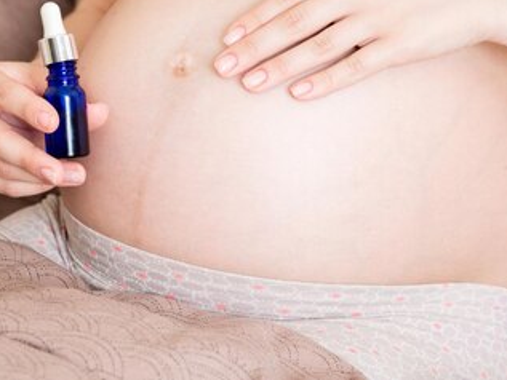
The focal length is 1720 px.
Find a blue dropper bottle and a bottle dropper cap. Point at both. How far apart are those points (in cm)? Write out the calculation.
Blue dropper bottle: pixel (63, 87), depth ≈ 95.5 cm
Bottle dropper cap: pixel (55, 37), depth ≈ 95.6 cm
Gap across the image ≈ 2.8 cm
Depth gap = 95.6 − 95.5 = 0.1 cm
Straight-line distance = √(gap across the image² + depth gap²) = √(2.8² + 0.1²) = 2.8 cm
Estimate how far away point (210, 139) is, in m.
0.991
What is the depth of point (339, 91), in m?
0.988
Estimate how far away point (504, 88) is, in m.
1.030
